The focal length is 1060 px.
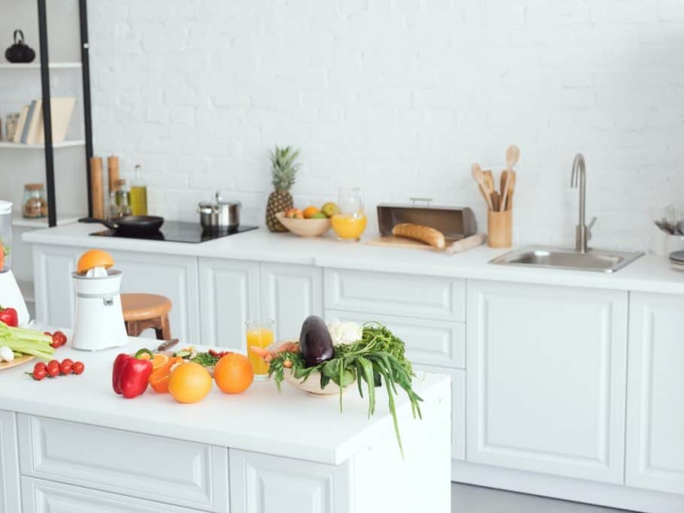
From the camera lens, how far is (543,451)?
13.9 feet

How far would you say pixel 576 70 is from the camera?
4.55 meters

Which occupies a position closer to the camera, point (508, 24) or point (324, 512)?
point (324, 512)

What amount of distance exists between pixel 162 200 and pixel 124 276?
0.72 m

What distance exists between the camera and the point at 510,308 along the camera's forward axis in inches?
165

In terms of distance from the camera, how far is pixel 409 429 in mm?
2677

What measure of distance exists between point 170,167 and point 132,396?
122 inches

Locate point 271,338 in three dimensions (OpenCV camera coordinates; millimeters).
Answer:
(-191, 222, 2874)

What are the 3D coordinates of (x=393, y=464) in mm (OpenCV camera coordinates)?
(127, 510, 2606)

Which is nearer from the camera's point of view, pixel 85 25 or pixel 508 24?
pixel 508 24

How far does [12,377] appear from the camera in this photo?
2906 millimetres

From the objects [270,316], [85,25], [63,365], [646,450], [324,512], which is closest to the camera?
[324,512]

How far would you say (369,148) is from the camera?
508cm

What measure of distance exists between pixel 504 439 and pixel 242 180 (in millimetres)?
2015

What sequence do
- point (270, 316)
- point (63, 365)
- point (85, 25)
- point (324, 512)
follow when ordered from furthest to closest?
point (85, 25)
point (270, 316)
point (63, 365)
point (324, 512)

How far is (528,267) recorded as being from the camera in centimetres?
416

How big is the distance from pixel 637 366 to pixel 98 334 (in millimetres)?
2025

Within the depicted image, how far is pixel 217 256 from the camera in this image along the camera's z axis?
15.8 feet

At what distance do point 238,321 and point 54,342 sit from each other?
1750mm

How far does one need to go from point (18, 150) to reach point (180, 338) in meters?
1.81

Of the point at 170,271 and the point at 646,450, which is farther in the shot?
the point at 170,271

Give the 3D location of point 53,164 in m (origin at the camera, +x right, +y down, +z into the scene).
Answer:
(-1.56, -0.50, 5.73)

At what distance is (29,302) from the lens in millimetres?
5728
